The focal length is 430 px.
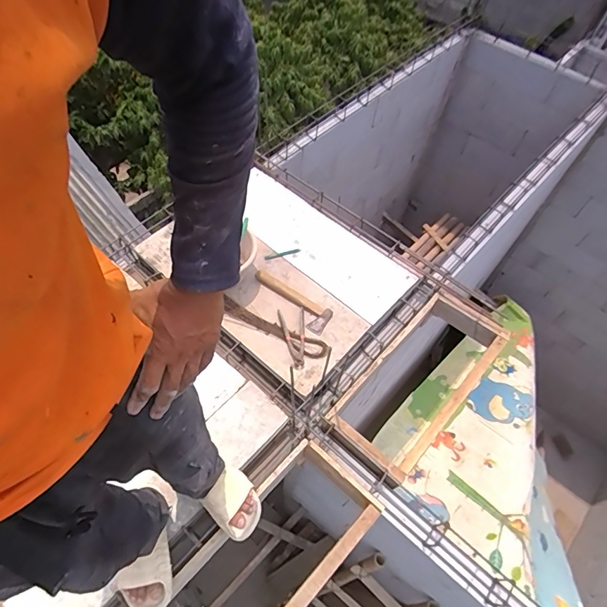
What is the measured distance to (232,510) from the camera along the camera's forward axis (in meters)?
1.14

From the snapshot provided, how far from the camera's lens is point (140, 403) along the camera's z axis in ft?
1.60

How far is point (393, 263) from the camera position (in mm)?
1621

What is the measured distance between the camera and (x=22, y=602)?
1.06 m

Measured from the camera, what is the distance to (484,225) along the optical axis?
73.06 inches

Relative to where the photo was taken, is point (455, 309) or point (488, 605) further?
point (455, 309)

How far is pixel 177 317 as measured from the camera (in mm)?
471

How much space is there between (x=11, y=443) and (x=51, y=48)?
240mm

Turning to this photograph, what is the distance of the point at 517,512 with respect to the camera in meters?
2.44

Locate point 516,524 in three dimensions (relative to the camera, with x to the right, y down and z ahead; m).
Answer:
(1.213, 1.257, 2.434)

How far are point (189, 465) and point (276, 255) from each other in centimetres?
109.0

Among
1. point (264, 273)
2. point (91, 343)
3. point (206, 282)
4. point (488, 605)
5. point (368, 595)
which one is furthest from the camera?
point (368, 595)

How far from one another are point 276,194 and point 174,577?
53.60 inches

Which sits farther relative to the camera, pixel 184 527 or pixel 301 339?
pixel 301 339

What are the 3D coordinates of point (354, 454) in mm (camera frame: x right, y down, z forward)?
(162, 479, 1357)

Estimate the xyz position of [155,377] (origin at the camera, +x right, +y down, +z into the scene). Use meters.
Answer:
(-0.165, 0.082, 0.475)

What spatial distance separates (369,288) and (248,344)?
1.605ft

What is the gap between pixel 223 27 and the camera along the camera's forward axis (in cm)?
31.5

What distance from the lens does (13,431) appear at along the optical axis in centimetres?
27.0

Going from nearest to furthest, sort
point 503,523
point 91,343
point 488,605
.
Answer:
point 91,343 < point 488,605 < point 503,523

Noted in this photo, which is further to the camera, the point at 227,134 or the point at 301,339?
the point at 301,339

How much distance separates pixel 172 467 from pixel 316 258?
3.761 feet

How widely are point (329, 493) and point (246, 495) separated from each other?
626mm
